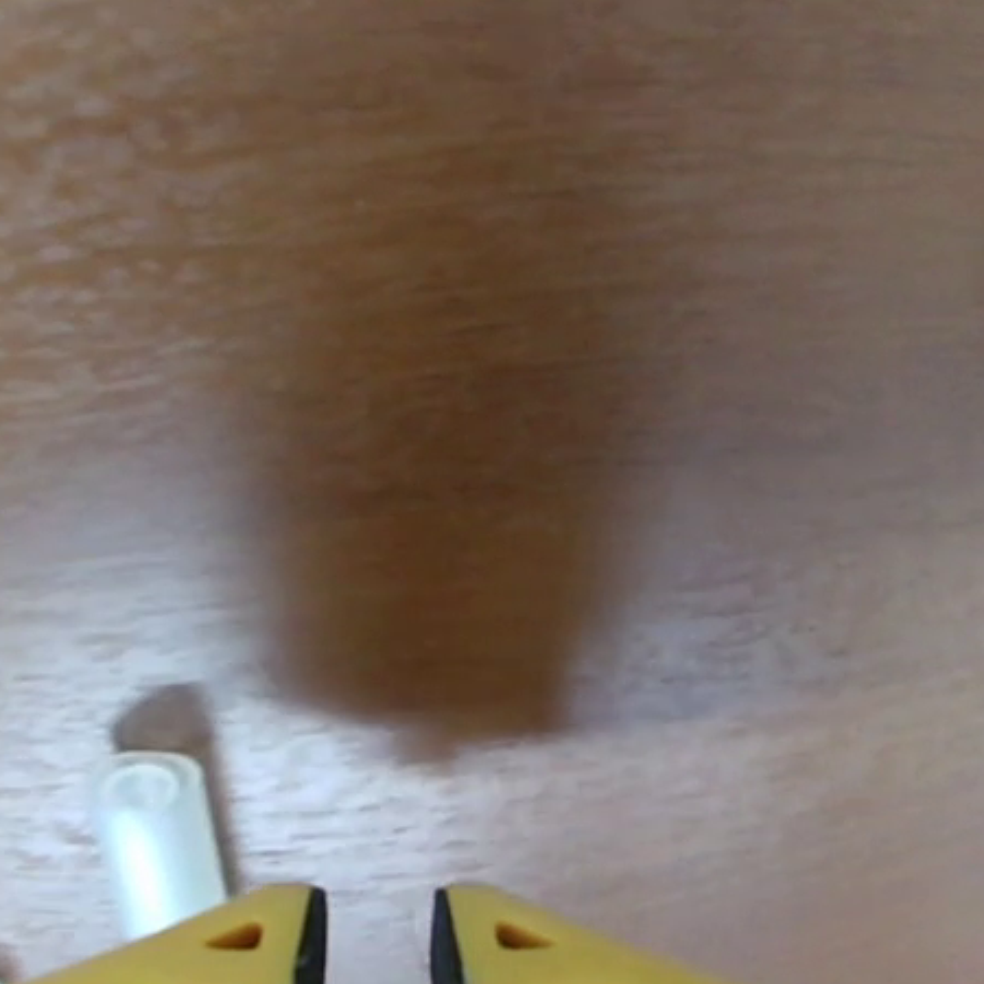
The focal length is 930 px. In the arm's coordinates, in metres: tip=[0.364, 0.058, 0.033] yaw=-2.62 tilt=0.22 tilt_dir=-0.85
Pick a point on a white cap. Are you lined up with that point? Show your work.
White cap: at (154, 805)
Spot straight below the gripper: (427, 779)
Offset right in the picture ~ -0.033 m
Offset up in the picture ~ 0.001 m
Picture right, in the arm's axes = (cos(yaw), sin(yaw)) = (cos(-2.62), sin(-2.62)) = (-0.867, -0.498)
Picture up, in the arm's axes = (-sin(yaw), cos(yaw)) = (0.498, -0.867)
Move = offset right * picture right + offset up * picture up = -0.033 * (-0.867, -0.498) + 0.001 * (0.498, -0.867) = (0.029, 0.016) m
Target = tip + move = (0.364, 0.058) + (0.029, 0.016) = (0.393, 0.074) m
Distance to move = sqrt(0.029**2 + 0.016**2) = 0.033 m
Lined up (within 0.02 m)? 0.033 >= 0.02, so no
